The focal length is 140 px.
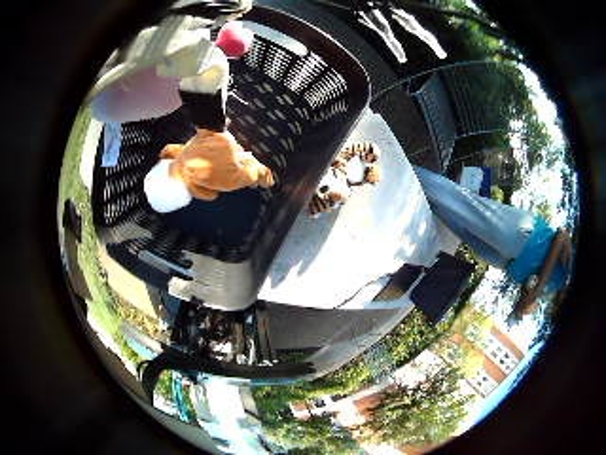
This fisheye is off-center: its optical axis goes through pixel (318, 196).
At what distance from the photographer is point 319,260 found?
0.37 meters

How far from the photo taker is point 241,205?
24.7 centimetres

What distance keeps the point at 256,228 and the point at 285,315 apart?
4.242ft

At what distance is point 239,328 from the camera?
0.45m

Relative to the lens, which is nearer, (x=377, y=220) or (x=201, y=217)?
(x=201, y=217)

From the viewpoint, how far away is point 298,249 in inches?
13.19

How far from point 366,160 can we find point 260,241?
230 mm

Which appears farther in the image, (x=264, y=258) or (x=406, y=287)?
(x=406, y=287)

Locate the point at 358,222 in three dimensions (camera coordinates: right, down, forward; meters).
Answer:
(0.117, 0.039, 0.380)

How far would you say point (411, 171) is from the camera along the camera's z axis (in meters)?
0.41

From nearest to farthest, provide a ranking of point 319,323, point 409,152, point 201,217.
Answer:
1. point 201,217
2. point 409,152
3. point 319,323

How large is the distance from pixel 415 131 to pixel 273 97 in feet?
4.65

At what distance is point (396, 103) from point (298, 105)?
117.3cm

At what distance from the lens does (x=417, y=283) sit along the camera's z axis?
0.83 metres

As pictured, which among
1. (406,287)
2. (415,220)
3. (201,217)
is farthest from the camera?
(406,287)

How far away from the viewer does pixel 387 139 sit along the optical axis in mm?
336

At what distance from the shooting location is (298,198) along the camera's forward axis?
164 mm

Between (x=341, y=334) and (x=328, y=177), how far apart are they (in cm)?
250.2

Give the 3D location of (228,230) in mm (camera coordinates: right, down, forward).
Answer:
(-172, 42, 251)

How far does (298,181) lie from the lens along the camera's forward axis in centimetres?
18.2

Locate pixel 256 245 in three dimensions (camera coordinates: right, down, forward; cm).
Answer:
(-10.0, 6.2, 22.5)

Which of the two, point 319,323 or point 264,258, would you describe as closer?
point 264,258

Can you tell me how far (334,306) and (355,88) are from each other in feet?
2.12
